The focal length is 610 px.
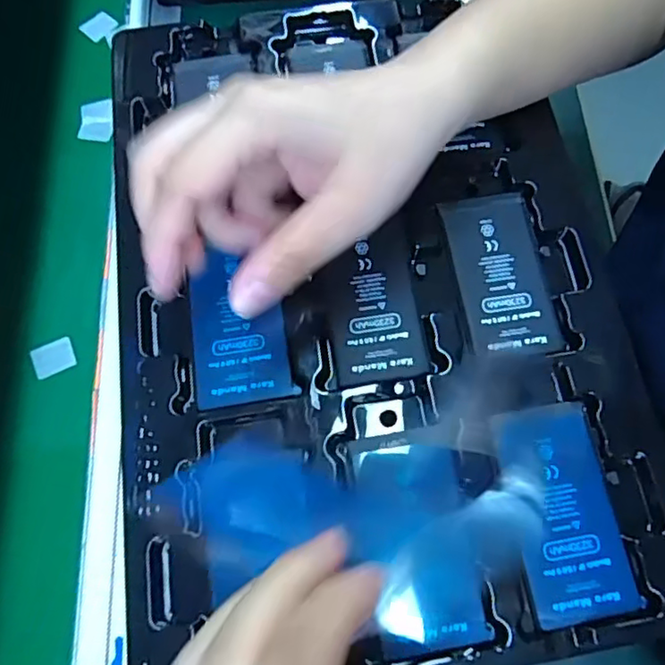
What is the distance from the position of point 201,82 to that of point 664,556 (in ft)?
1.042

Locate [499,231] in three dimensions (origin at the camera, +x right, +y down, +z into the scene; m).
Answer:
(0.082, -0.050, 0.294)

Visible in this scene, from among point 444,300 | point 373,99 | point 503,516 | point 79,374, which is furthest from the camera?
point 79,374

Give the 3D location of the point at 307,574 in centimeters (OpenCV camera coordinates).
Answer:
(-0.6, 6.5, 16.8)

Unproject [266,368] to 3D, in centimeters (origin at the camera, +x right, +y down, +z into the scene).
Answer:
(-2.9, 1.6, 27.9)

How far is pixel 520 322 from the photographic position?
0.279 m

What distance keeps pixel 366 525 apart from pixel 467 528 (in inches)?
1.64

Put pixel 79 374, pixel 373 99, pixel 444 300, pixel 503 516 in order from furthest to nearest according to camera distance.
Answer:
pixel 79 374, pixel 444 300, pixel 503 516, pixel 373 99

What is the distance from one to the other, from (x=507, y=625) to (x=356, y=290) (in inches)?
6.07

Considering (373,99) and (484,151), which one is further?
(484,151)

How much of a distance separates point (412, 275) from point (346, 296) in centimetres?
3.3

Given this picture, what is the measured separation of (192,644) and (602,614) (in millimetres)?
163

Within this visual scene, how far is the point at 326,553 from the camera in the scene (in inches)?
6.91

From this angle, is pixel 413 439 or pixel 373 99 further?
pixel 413 439

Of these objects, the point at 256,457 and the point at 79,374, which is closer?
the point at 256,457

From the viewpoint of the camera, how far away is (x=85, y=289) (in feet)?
1.324

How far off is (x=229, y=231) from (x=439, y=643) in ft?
0.607

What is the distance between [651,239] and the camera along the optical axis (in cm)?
28.6

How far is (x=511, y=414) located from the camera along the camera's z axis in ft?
0.875

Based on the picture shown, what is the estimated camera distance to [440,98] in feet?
0.782

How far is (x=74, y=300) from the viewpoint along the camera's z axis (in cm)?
40.4

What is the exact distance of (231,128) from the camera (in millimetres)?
217

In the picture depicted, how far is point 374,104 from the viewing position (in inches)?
8.84
